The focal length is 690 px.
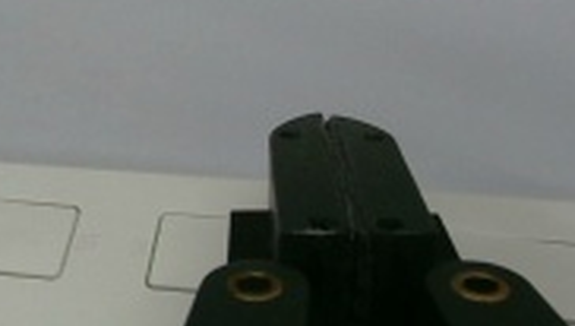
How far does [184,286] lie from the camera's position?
0.365ft

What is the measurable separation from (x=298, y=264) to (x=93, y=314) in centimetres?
4.6

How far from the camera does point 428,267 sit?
0.079 m

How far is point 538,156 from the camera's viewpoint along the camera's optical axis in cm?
15.4

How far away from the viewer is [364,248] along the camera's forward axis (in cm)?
7.9

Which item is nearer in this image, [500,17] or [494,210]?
[494,210]

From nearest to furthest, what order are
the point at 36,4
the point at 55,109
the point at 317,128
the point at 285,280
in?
1. the point at 285,280
2. the point at 317,128
3. the point at 55,109
4. the point at 36,4

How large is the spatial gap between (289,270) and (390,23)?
11.6 cm

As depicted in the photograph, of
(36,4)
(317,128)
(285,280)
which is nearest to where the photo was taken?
(285,280)

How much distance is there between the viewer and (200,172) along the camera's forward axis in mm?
153

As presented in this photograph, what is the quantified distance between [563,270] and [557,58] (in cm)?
7.6

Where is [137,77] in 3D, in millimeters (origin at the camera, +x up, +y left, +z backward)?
(21, 37, -169)

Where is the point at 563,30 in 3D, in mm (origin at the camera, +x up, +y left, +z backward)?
(34, -70, -176)

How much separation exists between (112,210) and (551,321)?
7.7 cm

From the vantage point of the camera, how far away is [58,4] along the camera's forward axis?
184mm

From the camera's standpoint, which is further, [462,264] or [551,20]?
[551,20]

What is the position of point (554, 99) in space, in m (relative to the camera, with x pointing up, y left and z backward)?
(0.015, -0.063, -0.163)

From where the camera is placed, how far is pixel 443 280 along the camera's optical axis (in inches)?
2.88

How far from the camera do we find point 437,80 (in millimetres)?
167

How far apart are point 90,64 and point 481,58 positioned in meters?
0.098

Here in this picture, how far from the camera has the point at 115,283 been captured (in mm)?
112

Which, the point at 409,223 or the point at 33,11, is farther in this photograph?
the point at 33,11

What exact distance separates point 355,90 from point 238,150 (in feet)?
0.107
